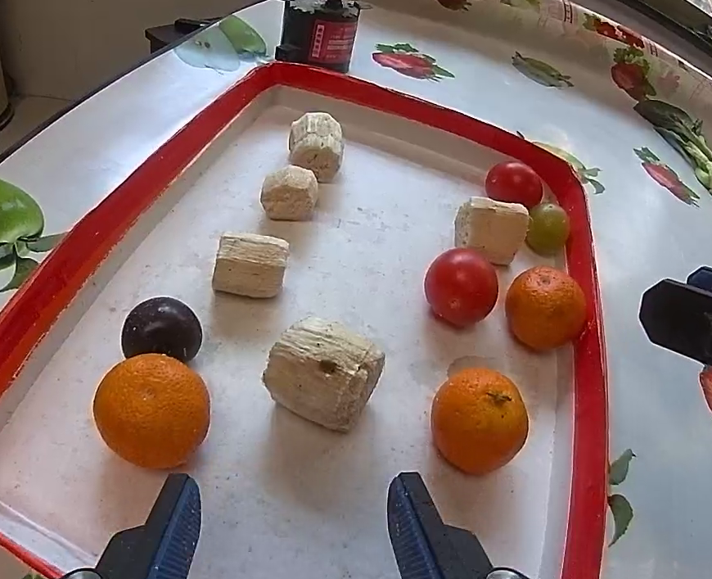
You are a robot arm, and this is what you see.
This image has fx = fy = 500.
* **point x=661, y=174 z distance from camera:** 0.423 m.
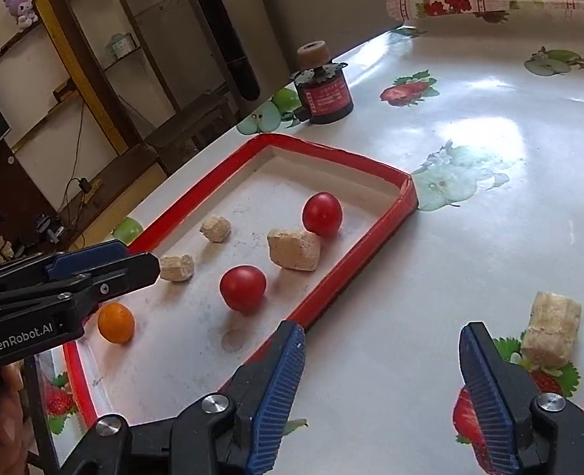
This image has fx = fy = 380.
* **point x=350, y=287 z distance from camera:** 0.256 m.
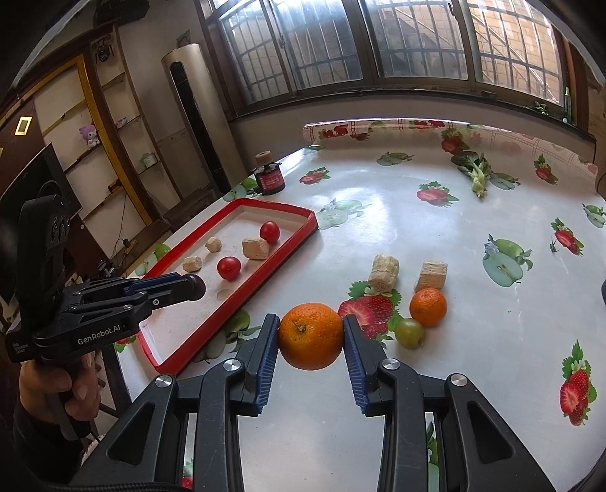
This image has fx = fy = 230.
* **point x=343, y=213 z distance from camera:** 0.370 m.
